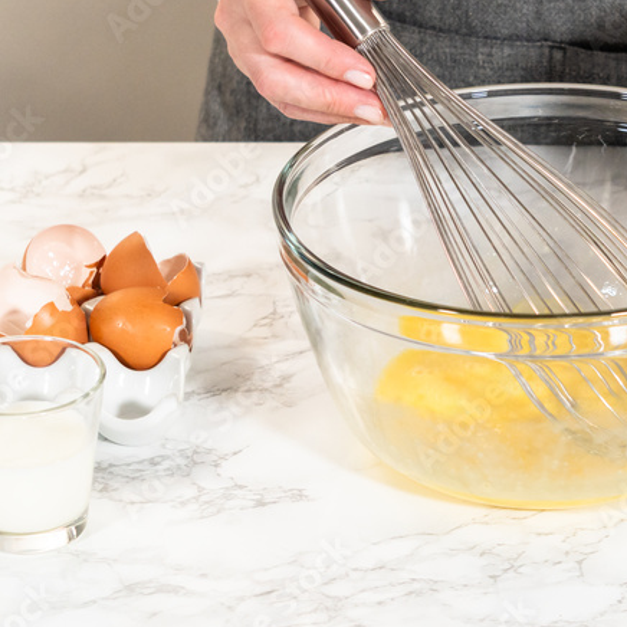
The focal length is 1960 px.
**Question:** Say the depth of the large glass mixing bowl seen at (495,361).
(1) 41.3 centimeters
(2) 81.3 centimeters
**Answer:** 2

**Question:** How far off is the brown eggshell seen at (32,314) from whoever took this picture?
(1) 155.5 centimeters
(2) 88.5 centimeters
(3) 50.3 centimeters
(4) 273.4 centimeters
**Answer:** 2

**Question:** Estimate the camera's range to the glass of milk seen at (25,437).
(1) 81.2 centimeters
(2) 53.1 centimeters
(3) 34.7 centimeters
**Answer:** 1

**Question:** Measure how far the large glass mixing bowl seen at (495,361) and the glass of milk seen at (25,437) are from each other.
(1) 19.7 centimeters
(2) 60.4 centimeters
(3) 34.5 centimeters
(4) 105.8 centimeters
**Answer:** 1

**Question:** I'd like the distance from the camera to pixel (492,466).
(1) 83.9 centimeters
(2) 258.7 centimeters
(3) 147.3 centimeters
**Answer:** 1

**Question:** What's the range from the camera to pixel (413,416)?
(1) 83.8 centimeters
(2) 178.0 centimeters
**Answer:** 1

